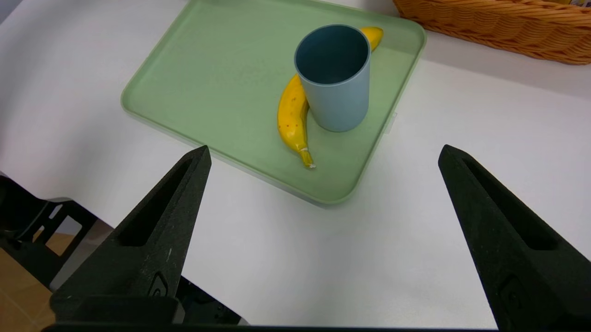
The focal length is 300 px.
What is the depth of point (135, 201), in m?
0.39
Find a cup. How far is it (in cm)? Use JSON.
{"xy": [333, 51], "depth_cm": 31.4}
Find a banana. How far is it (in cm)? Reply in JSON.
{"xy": [292, 112], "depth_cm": 34.8}
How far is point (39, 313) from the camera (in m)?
1.09
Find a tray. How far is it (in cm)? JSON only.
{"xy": [206, 85], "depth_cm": 43.3}
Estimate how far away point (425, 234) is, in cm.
30.3
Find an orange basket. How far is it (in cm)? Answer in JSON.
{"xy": [534, 28], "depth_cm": 30.3}
